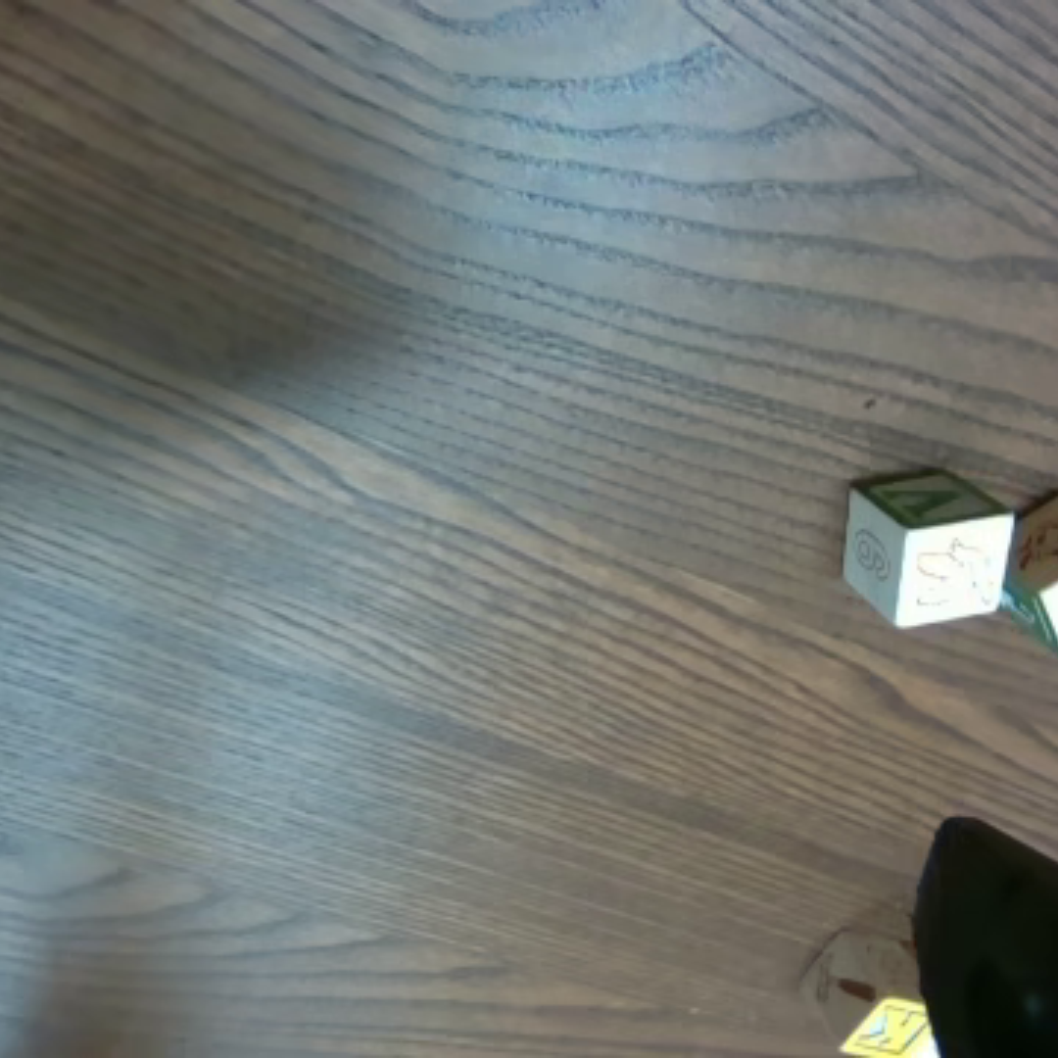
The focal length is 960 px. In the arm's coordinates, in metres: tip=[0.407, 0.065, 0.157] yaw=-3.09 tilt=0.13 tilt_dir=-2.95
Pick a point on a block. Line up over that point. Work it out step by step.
Block: pixel (924, 530)
Spot straight below the gripper: (322, 392)
Offset right in the image ~ 0.152 m
Offset up in the image ~ -0.031 m
Image right, in the arm's axes = (cos(yaw), sin(yaw)) = (cos(-3.09), sin(-3.09)) = (-0.999, -0.052)
Image up, in the arm's axes = (-sin(yaw), cos(yaw)) = (0.052, -0.999)
Move = offset right * image right + offset up * image up = 0.152 * (-0.999, -0.052) + (-0.031) * (0.052, -0.999) = (-0.153, 0.023) m
Target = tip + move = (0.407, 0.065) + (-0.153, 0.023) = (0.254, 0.088) m
Length of the move = sqrt((-0.153)**2 + 0.023**2) = 0.155 m
Lined up already (within 0.02 m)? 0.155 >= 0.02, so no
